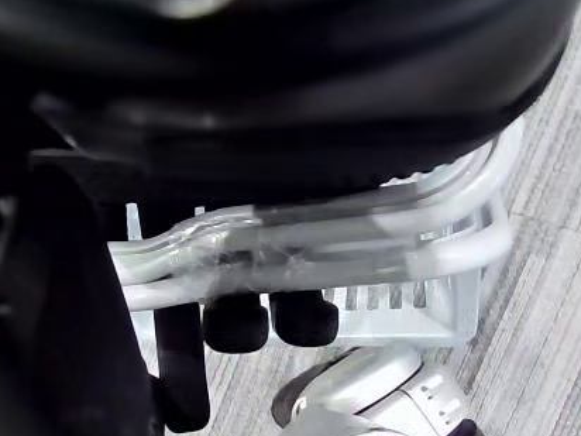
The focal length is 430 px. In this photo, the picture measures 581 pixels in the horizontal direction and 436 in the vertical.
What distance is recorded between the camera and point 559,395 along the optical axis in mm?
575

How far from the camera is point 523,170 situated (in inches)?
24.83

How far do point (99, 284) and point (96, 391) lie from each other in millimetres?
16

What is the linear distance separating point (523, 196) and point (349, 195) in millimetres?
613

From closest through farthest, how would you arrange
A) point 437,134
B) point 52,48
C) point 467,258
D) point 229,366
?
point 52,48
point 437,134
point 467,258
point 229,366

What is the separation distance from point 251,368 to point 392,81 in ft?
2.047

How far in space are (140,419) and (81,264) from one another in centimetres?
3.4

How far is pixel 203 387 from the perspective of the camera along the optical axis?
113 millimetres

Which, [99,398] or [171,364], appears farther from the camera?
[171,364]

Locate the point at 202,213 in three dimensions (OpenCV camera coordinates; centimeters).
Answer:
(-2.1, -0.1, 10.2)

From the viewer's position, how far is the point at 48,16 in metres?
0.041

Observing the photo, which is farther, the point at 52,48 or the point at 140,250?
the point at 140,250

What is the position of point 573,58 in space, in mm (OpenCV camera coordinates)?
(372, -208, 638)

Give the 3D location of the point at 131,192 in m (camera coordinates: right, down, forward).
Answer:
(-0.026, -0.004, 0.068)

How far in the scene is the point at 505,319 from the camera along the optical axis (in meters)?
0.605

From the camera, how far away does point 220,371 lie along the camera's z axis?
63.5cm

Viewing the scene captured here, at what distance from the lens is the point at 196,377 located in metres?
0.112

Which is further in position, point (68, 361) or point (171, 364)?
point (171, 364)

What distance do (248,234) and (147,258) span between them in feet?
0.088

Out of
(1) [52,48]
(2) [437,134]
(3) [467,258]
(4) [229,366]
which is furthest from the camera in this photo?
(4) [229,366]

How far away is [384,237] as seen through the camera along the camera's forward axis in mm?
97

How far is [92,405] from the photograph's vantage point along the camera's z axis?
5.8 centimetres

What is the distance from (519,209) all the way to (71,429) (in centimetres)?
66.3
